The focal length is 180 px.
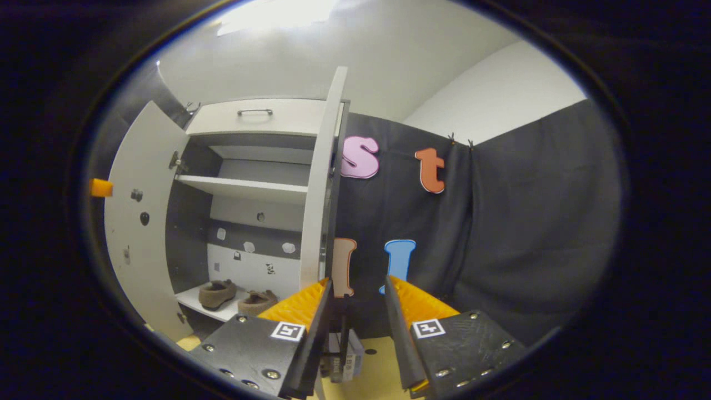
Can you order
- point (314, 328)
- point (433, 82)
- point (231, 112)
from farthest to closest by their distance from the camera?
point (433, 82)
point (231, 112)
point (314, 328)

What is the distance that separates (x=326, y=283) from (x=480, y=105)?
1398 millimetres

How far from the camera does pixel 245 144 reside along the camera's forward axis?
44.6 cm

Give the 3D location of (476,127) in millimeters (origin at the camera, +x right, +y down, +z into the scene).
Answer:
(783, -567, 858)

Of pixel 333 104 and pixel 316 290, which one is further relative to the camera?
pixel 333 104

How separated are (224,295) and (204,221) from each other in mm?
339

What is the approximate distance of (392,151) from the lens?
31.44 inches

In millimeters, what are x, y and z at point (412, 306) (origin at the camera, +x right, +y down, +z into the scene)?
(35, 72, 89)

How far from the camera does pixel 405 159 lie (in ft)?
2.635

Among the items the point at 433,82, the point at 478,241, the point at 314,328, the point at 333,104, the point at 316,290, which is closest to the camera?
the point at 314,328

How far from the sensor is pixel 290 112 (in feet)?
1.351

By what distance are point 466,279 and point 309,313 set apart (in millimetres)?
869

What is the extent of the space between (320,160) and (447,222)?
780mm

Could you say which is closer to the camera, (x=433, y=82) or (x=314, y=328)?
(x=314, y=328)

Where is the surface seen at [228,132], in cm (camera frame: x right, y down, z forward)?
(-36.1, -23.0, 36.6)

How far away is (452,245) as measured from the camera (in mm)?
723

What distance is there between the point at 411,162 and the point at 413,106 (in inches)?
52.28

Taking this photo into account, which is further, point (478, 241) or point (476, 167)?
point (476, 167)

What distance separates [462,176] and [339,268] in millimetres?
798

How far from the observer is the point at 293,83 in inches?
48.29

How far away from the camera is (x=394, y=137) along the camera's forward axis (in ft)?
2.729

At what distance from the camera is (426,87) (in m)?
1.280

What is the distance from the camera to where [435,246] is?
2.413 ft
